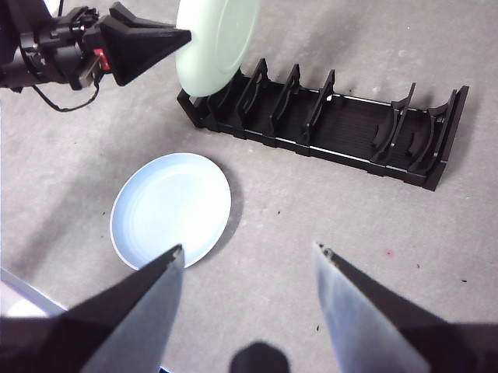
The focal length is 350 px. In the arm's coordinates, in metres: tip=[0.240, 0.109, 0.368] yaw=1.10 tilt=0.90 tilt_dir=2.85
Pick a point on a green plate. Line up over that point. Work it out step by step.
Green plate: at (215, 38)
Spot straight below the gripper: (314, 342)
Offset right in the picture ≈ -0.071 m
Offset up in the picture ≈ 0.283 m
Picture right, in the arm's axes = (cos(yaw), sin(yaw)) = (cos(1.10), sin(1.10)) = (0.454, 0.891)
Picture up, in the arm's axes = (-sin(yaw), cos(yaw)) = (-0.891, 0.454)
Move = offset right × picture right + offset up × picture up = -0.071 × (0.454, 0.891) + 0.283 × (-0.891, 0.454) = (-0.284, 0.065) m
Target = tip + move = (0.240, 0.109) + (-0.284, 0.065) = (-0.044, 0.174) m
Distance to move = √((-0.284)² + 0.065²) = 0.291 m
Lined up to begin with (within 0.02 m)? 0.291 ≥ 0.02, so no
